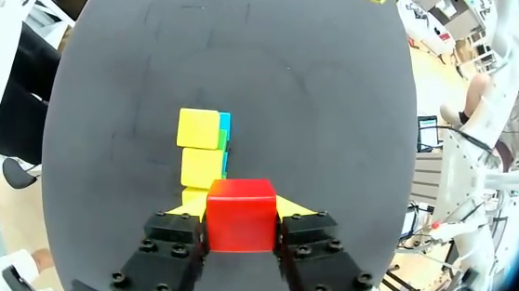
- width (the yellow cubes): 4 centimeters.
- camera range to the red cube: 8 centimeters.
